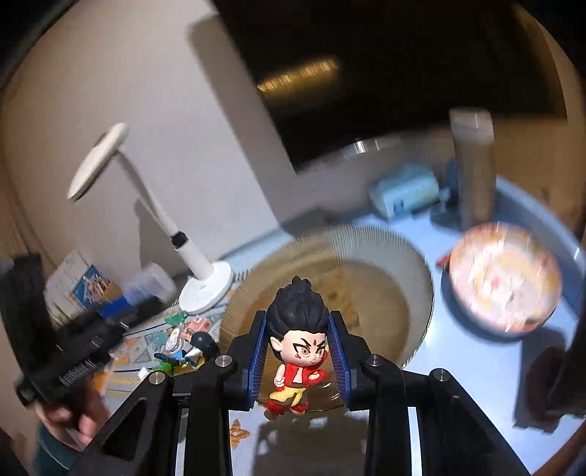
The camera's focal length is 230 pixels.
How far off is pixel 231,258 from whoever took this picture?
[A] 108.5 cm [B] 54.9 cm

B

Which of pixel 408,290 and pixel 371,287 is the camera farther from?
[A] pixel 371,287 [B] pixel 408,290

A

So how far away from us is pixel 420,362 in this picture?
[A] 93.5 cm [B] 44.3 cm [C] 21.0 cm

C

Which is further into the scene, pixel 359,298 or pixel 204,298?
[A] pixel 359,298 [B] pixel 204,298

B

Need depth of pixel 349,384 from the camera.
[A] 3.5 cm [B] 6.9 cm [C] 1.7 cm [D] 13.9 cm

B

